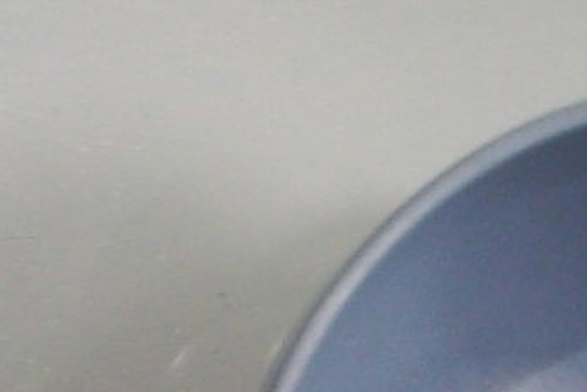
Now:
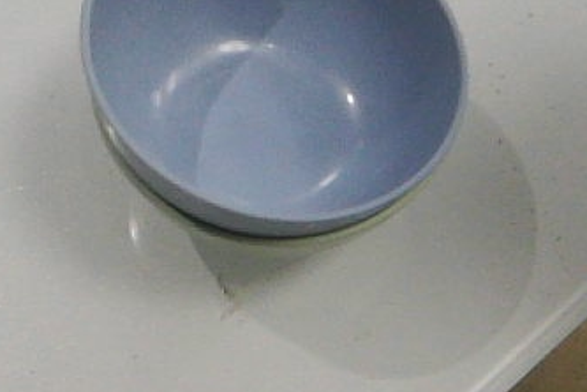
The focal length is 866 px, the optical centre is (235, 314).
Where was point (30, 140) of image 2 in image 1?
[163, 365]
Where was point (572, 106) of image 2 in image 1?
out of view
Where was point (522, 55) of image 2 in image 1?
out of view
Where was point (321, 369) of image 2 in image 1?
out of view
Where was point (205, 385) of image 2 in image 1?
out of view
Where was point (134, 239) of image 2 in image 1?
out of view
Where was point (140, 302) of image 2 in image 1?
out of view
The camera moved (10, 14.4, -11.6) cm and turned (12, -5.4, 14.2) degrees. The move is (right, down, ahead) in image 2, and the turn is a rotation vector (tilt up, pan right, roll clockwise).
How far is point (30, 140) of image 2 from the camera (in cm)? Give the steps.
Same point in image 1: (163, 365)
Lens distortion: small
With the camera's turn undone = (163, 365) rotated by (-12, 5.4, -14.2) degrees = (281, 557)
Shift in y = 557 - 140 = 417 px
Pixels from centre = 557 - 314 = 243 px
Depth = (focal length * move down - pixels from centre * move ahead) / shift = (866 * 14.4 - 243 * (-11.6)) / 417 = (12470.4 - (-2818.8)) / 417 = 15289.2 / 417 = 36.7 cm
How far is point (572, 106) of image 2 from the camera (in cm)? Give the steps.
Same point in image 1: out of view, so can't triangulate
Estimated depth ≈ 37.3 cm
